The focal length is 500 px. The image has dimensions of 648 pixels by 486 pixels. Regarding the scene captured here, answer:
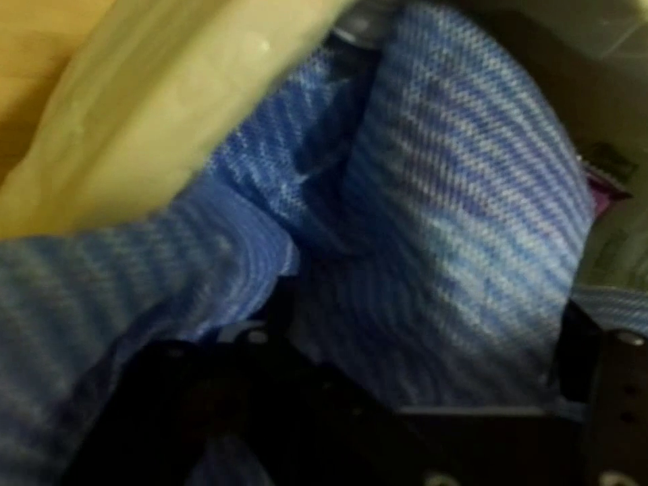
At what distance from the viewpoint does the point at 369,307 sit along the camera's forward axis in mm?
137

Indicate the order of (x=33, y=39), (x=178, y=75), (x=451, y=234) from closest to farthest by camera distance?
(x=178, y=75), (x=451, y=234), (x=33, y=39)

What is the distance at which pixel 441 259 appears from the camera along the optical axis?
0.121 meters

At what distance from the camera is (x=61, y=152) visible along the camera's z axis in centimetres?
10.0

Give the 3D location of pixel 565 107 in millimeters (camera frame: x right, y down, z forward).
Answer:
(76, -43, 158)

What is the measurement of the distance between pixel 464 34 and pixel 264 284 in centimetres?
7.9

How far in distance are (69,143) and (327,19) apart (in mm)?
57

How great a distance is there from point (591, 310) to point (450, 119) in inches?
3.48

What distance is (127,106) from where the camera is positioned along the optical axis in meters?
0.091

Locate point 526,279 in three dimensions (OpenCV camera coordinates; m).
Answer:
(0.051, 0.009, 0.125)

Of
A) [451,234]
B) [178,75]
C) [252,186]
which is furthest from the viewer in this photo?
[252,186]

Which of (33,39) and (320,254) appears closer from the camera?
(320,254)

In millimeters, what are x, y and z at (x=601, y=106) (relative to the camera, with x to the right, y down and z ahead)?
(82, -40, 148)

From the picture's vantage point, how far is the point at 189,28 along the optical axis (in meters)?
0.089

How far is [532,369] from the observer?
0.130m

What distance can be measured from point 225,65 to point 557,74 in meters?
0.106

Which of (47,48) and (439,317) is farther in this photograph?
(47,48)

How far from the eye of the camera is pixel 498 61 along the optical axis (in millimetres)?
116

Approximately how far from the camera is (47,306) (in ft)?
0.274

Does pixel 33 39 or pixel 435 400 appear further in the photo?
pixel 33 39

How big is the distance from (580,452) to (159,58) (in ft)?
0.321

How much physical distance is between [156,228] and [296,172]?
0.176ft

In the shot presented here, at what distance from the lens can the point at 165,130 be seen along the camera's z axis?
8.9cm
